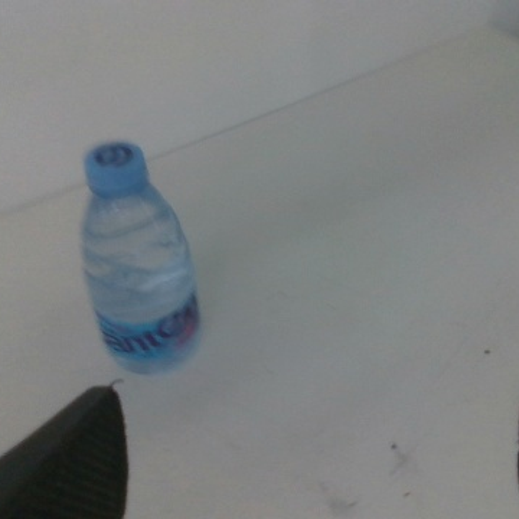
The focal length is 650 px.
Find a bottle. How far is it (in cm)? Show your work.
Location: (139, 273)
Edge pixels: (86, 269), (187, 244)
Span in pixels = √((187 - 86)² + (269 - 244)²) = 104 px
Real span ≈ 6.1 cm
Depth = focal length · real span / span in pixels = 650 · 6.1 / 104 = 38.1 cm
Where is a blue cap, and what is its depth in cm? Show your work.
Location: (114, 163)
Edge pixels: (87, 174), (144, 164)
Span in pixels = √((144 - 87)² + (174 - 164)²) = 58 px
Real span ≈ 3.0 cm
Depth = focal length · real span / span in pixels = 650 · 3.0 / 58 = 33.6 cm
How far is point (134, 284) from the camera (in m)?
0.385
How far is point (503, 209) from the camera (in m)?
0.563
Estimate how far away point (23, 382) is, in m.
0.448
